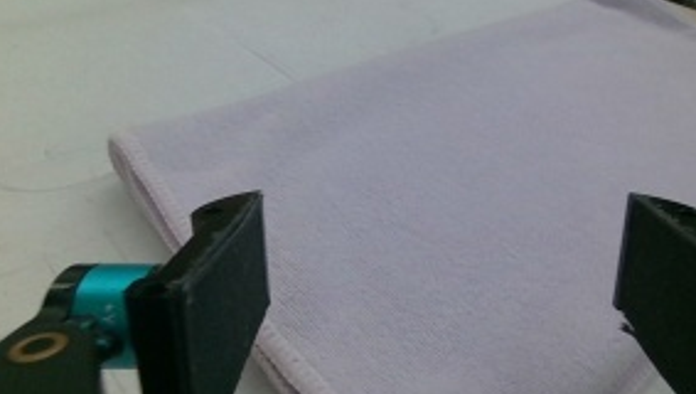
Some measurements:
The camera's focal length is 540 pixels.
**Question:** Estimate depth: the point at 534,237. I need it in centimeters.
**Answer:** 19.4 cm

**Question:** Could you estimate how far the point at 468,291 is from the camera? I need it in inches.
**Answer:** 6.8 in

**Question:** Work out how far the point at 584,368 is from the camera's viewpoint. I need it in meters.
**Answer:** 0.152 m

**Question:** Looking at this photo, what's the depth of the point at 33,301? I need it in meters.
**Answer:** 0.171 m

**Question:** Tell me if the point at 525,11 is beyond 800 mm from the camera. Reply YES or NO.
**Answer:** NO

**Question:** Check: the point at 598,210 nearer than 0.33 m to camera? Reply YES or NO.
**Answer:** YES

